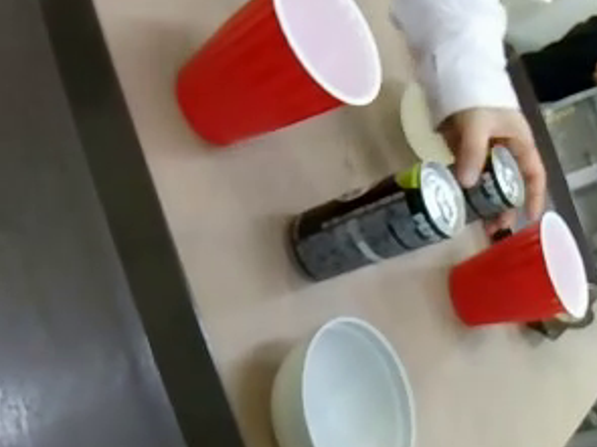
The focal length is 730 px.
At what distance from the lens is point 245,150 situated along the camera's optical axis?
51.6 cm

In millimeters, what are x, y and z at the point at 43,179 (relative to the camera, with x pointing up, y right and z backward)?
(26, -138, -382)

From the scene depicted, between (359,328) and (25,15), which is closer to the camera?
(25,15)

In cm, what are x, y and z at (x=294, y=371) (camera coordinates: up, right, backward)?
(-8.8, -0.2, -43.1)

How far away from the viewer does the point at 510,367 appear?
27.78 inches

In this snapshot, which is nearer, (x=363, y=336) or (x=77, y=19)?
(x=77, y=19)

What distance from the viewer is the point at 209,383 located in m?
0.393

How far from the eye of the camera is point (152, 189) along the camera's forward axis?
40.0 centimetres

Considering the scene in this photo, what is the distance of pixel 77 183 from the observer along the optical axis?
0.398 metres

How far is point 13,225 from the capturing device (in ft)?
1.176

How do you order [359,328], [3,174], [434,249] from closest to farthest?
[3,174]
[359,328]
[434,249]

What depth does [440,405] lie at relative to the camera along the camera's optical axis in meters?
0.594

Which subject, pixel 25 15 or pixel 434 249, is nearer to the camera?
pixel 25 15

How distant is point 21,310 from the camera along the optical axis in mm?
348

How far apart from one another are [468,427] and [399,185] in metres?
0.265

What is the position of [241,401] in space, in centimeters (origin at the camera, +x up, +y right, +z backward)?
(-10.8, -3.5, -43.8)

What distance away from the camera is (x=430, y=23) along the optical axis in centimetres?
63.3

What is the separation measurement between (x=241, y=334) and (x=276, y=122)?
136 mm

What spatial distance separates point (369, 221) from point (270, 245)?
0.243 feet

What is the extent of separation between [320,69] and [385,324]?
0.214 m

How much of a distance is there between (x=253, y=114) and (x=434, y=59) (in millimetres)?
242

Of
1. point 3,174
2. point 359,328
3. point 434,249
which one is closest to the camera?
point 3,174

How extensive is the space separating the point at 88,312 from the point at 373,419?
0.759 ft
